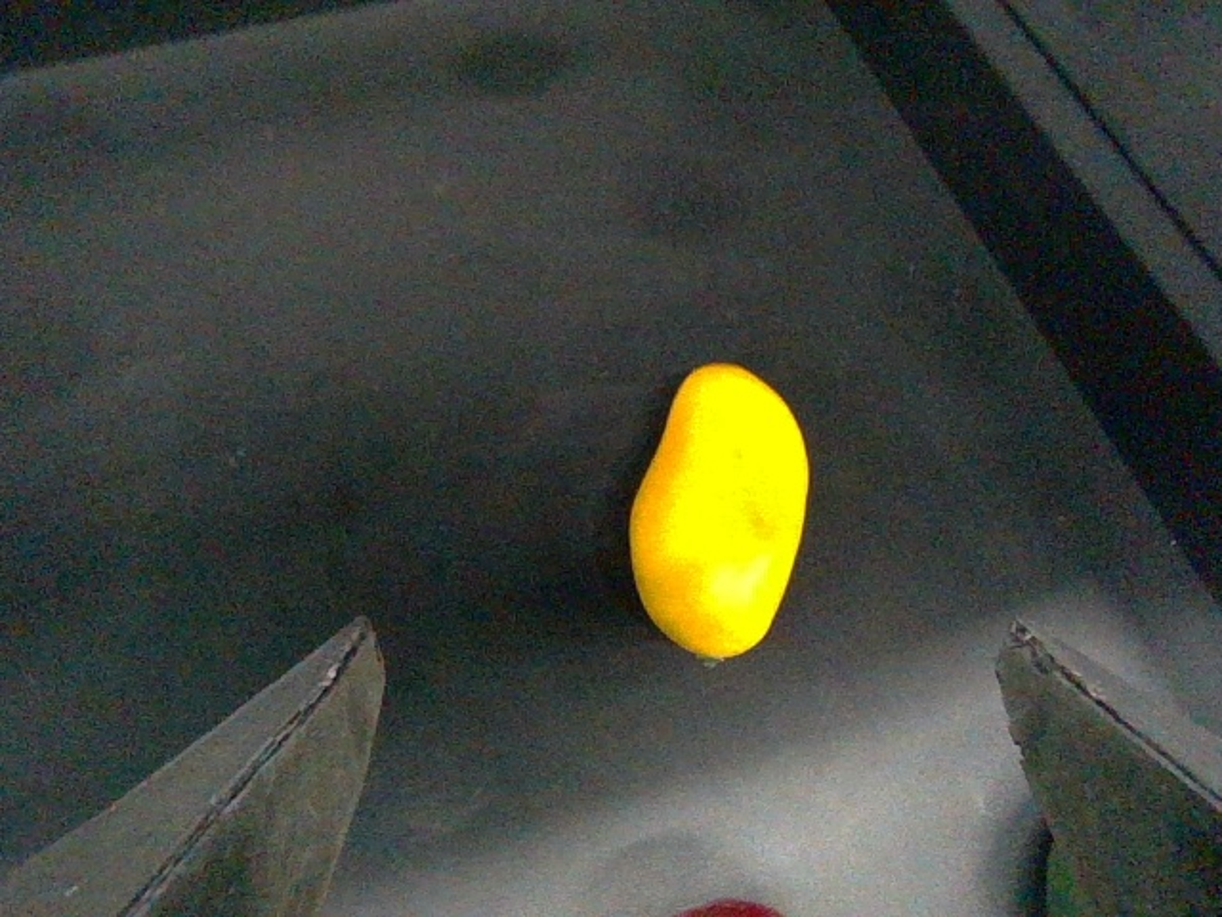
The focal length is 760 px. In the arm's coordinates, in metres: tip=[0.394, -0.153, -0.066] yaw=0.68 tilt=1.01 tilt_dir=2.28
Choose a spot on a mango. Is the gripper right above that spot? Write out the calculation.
Mango: pixel (718, 507)
Going straight down, the gripper lands at: (647, 786)
Error right in the image ~ 0.025 m
Error up in the image ~ 0.087 m
Image right, in the arm's axes = (cos(yaw), sin(yaw)) = (cos(0.68), sin(0.68)) = (0.778, 0.629)
Image up, in the arm's axes = (-sin(yaw), cos(yaw)) = (-0.629, 0.778)
Move = error right * image right + error up * image up = 0.025 * (0.778, 0.629) + 0.087 * (-0.629, 0.778) = (-0.035, 0.083) m
Goal = tip + move = (0.394, -0.153) + (-0.035, 0.083) = (0.359, -0.070) m
Distance to move = sqrt((-0.035)**2 + 0.083**2) = 0.090 m
Lined up (within 0.02 m)? 0.090 >= 0.02, so no
